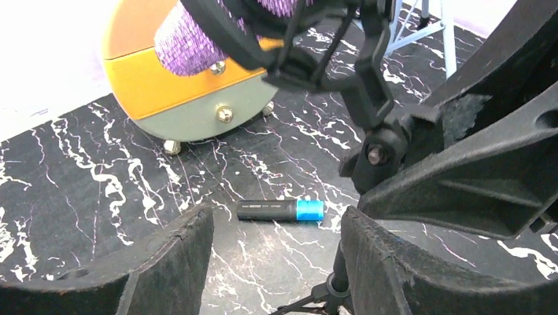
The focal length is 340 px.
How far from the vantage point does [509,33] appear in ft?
0.497

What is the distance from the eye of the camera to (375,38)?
5.35 inches

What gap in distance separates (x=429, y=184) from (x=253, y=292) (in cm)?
27.0

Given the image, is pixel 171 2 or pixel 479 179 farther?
pixel 171 2

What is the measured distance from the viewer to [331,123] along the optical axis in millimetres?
525

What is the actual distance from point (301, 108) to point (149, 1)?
0.280 meters

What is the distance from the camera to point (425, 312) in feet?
0.201

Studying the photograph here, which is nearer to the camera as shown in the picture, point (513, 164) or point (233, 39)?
point (233, 39)

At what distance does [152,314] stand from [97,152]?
1.591 feet

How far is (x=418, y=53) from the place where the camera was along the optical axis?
0.637 metres

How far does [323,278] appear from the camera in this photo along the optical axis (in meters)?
0.369

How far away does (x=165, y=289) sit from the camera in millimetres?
87

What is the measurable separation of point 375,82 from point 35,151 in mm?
549

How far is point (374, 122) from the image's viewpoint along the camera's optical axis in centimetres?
13.5

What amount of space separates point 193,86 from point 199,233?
1.038ft

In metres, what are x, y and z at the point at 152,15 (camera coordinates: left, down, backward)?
(0.125, -0.140, -0.339)

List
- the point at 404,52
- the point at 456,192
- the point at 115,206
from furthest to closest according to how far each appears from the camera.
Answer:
the point at 404,52 > the point at 115,206 > the point at 456,192

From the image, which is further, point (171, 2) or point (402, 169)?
point (171, 2)

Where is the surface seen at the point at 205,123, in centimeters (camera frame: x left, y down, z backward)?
(9.8, -4.5, -45.9)

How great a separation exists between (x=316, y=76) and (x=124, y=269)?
7.9cm

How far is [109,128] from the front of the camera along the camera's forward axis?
532mm

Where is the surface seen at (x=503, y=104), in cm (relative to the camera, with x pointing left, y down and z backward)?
(-10.8, -2.6, -16.3)

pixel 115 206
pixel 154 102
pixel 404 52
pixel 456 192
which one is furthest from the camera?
pixel 404 52
